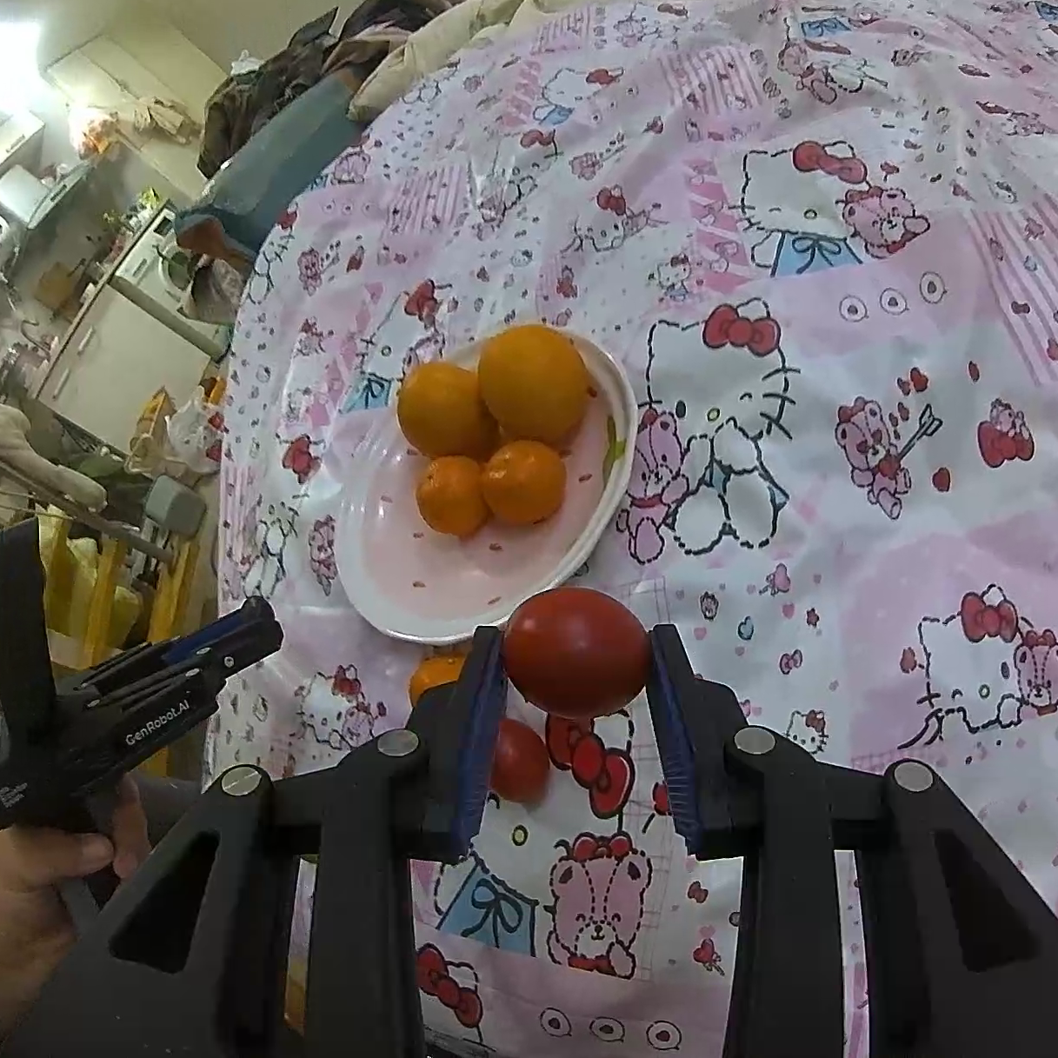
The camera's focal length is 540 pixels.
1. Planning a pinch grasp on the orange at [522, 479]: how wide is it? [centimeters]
The orange at [522, 479]: about 4.2 centimeters.
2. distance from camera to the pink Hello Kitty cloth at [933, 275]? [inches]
It's roughly 8.0 inches from the lens.
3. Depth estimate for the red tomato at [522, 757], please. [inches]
8.0 inches, roughly.
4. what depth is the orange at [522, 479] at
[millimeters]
It's about 257 millimeters away.
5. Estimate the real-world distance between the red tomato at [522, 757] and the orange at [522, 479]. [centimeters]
roughly 12.8 centimeters
